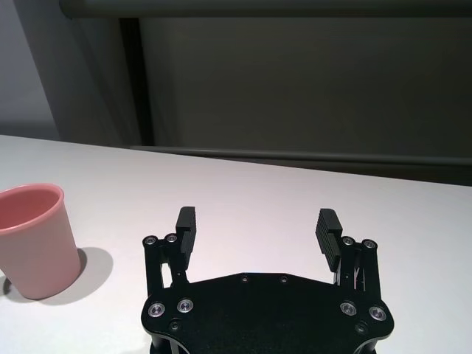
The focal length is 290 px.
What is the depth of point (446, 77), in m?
0.774
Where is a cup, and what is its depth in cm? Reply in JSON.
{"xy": [40, 262], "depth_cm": 22.4}
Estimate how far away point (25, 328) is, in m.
0.224
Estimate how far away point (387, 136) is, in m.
0.879
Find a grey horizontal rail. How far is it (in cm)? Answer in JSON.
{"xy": [451, 160], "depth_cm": 72.8}
